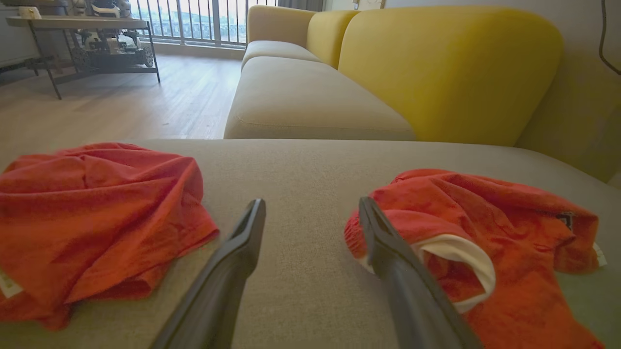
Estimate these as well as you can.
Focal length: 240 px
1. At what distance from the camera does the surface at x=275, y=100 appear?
About 0.701 meters from the camera.
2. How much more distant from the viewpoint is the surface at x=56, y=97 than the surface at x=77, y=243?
My estimate is 1.340 meters.
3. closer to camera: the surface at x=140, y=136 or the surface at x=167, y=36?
the surface at x=140, y=136
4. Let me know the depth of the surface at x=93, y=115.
It's about 1.335 meters away.
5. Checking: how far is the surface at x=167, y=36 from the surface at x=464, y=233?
The distance is about 4.319 meters.
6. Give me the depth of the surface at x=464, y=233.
It's roughly 0.156 meters from the lens.
